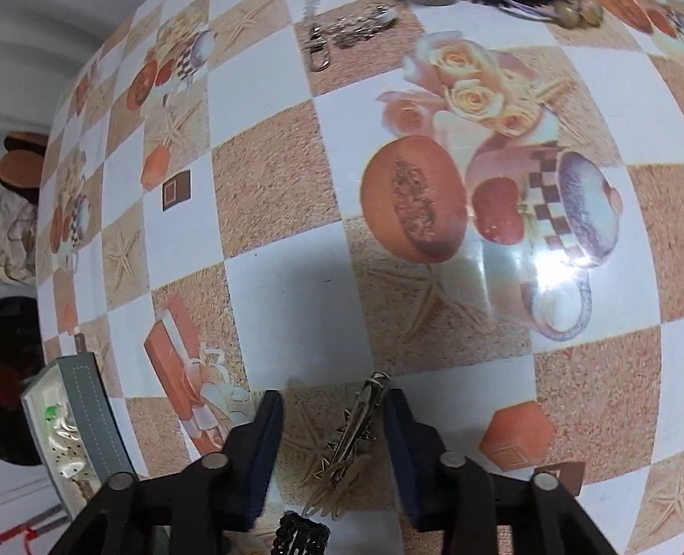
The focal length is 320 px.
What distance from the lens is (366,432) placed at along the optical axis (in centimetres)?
12.4

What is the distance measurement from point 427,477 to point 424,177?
106mm

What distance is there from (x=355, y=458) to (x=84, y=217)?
0.290 metres

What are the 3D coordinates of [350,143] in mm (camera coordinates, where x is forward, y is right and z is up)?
(134, 4, 59)

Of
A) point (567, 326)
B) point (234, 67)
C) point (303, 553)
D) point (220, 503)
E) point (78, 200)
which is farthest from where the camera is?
point (78, 200)

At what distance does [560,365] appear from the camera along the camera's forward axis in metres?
0.101

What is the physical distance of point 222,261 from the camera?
0.156m

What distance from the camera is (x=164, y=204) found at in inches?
6.88

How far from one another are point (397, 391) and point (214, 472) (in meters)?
0.073

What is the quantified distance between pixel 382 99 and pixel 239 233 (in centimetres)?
9.3

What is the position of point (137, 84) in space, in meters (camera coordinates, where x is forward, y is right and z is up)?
(0.203, -0.173, 0.177)

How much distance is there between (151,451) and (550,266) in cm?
26.6

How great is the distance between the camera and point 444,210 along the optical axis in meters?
0.120

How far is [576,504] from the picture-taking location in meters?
0.048

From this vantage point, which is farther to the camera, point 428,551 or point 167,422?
point 167,422

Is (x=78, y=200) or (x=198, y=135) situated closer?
(x=198, y=135)

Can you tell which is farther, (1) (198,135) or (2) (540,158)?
(1) (198,135)

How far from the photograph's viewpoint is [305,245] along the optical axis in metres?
0.140

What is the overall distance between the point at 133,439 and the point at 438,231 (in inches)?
10.00

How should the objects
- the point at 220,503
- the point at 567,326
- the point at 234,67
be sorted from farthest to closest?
the point at 234,67 → the point at 567,326 → the point at 220,503

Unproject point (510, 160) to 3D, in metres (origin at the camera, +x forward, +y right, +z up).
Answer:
(0.110, 0.067, 0.048)

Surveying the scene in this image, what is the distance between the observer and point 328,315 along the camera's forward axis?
13.5 cm

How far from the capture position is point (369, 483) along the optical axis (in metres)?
0.125
